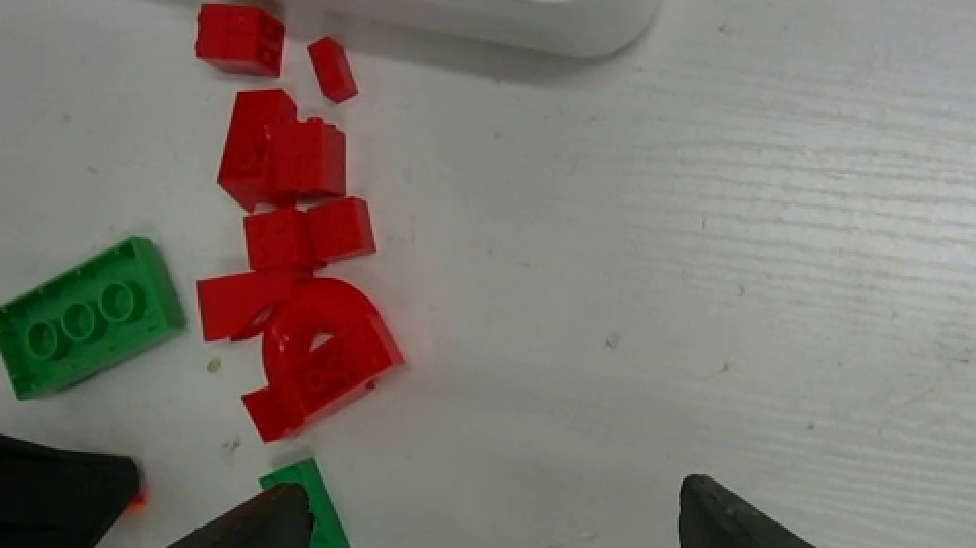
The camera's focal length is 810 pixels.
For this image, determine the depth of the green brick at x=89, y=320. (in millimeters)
Approximately 264mm

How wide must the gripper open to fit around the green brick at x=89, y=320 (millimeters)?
Approximately 34mm

